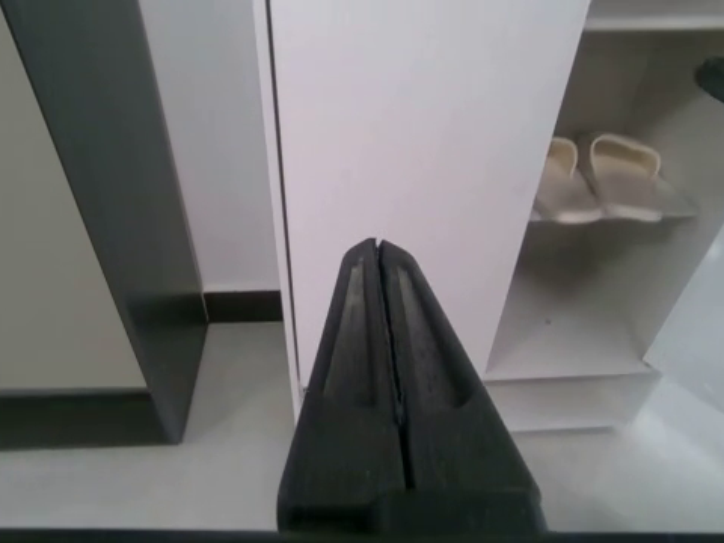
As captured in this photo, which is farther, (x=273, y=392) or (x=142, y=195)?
(x=273, y=392)

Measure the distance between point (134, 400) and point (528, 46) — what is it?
638 mm

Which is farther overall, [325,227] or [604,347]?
[604,347]

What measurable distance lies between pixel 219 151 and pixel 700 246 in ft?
2.081

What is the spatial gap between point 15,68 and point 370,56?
27.9 cm

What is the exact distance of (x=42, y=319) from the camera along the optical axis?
0.552 metres

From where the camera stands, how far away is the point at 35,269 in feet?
1.662

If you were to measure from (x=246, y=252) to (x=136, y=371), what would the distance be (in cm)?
29.7

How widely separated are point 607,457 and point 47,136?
81.8 centimetres

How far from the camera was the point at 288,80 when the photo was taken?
15.86 inches

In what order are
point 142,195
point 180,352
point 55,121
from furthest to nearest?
point 180,352 → point 142,195 → point 55,121

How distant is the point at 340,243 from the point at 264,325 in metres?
0.469

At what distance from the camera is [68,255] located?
0.497 m

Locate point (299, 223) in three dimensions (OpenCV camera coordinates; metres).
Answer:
(-0.064, -0.047, 0.492)

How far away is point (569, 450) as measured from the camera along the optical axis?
0.760 meters

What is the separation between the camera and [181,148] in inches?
28.43

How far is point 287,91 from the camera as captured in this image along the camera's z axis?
0.408 m

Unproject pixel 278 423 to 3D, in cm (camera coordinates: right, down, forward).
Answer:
(-13.5, 24.0, 78.2)

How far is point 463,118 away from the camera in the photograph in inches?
17.36

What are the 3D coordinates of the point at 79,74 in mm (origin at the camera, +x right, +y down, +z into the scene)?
(-265, -184, 453)

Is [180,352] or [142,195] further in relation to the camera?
[180,352]

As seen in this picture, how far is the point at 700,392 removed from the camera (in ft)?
2.152

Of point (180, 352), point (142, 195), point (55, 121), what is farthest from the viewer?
point (180, 352)
